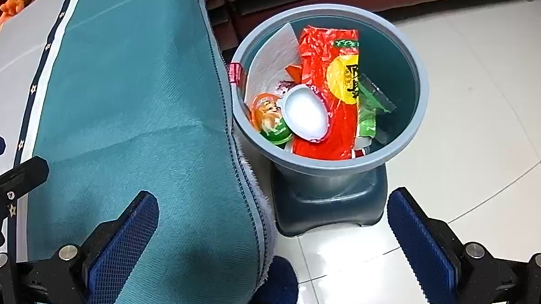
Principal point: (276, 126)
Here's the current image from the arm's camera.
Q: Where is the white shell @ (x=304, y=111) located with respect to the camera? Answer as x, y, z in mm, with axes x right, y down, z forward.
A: 37, -4, 331
